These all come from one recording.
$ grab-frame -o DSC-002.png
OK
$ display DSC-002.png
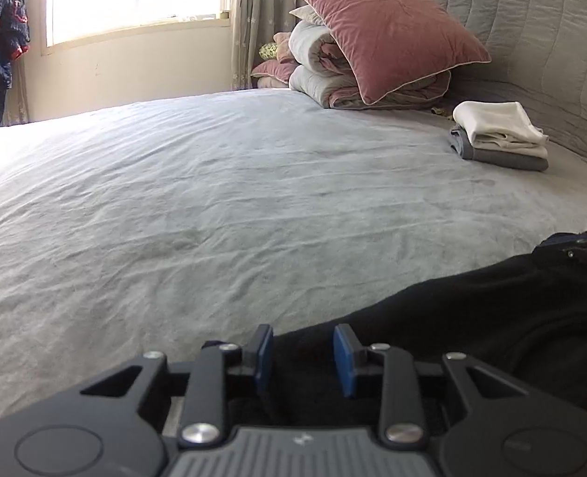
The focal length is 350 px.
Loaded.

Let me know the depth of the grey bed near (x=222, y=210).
~0.371 meters.

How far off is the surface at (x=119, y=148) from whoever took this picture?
~0.631 meters.

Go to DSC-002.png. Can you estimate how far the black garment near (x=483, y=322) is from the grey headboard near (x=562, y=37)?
~1.027 meters.

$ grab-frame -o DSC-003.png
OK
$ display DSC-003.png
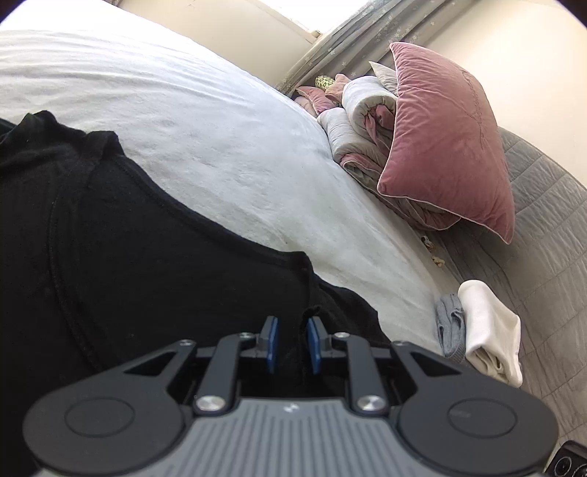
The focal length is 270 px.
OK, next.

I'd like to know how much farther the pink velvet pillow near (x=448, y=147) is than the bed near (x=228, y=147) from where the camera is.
~0.225 meters.

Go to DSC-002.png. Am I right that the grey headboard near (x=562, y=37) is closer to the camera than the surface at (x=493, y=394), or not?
No.

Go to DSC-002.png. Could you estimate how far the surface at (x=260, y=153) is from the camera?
~0.570 meters.

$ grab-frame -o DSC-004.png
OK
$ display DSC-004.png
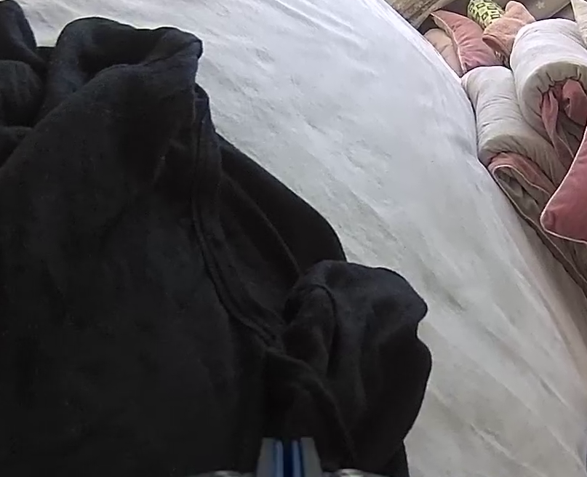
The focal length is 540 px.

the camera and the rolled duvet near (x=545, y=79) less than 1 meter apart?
Yes.

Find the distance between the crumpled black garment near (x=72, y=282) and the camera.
~0.142 meters.

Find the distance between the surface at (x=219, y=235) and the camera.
~0.219 meters.

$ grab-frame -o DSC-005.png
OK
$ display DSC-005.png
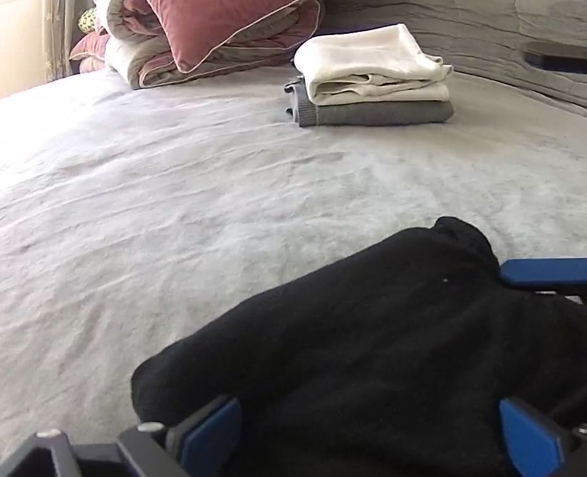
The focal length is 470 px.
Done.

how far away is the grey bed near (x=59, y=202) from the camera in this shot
~0.387 meters.

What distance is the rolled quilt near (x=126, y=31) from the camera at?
~0.928 meters.

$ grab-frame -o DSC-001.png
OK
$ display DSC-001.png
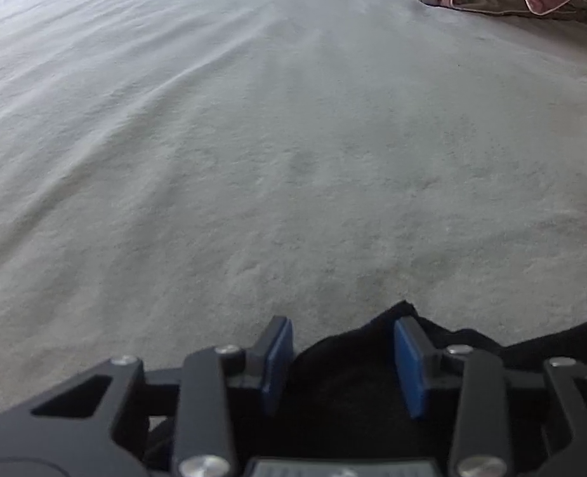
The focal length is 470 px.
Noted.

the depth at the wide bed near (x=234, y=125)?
~0.282 meters.

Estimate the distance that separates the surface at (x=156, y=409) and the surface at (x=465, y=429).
~0.062 meters.

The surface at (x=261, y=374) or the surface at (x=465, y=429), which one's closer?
The surface at (x=465, y=429).

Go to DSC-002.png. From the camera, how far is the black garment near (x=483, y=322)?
~0.195 meters.

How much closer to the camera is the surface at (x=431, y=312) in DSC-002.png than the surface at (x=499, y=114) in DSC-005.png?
0.395 meters.

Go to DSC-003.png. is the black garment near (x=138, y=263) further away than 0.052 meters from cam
Yes.

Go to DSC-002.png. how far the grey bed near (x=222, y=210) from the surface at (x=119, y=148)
~0.412 meters.

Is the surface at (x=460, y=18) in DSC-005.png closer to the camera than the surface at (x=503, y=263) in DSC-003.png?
No.

